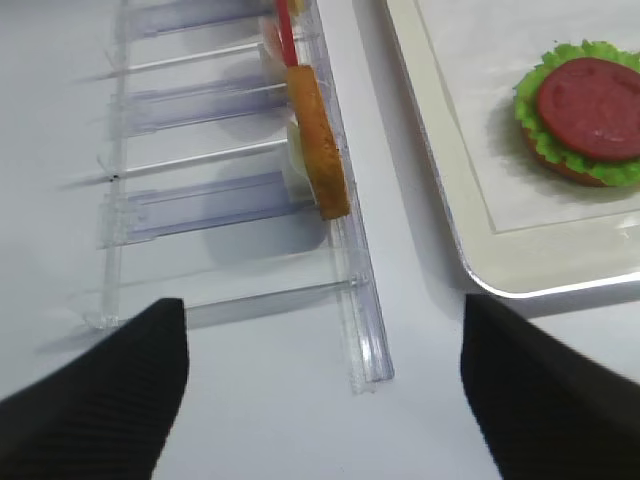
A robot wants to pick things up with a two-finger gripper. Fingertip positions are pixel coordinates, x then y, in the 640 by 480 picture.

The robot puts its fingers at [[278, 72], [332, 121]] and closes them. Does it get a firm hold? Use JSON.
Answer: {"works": false, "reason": "finger_hits_object"}

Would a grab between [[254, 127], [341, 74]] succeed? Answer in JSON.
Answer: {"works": true}

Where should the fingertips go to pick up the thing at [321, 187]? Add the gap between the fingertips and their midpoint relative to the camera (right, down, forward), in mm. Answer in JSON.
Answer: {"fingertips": [[283, 149], [348, 131]], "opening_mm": 41, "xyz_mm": [-3, -46, 295]}

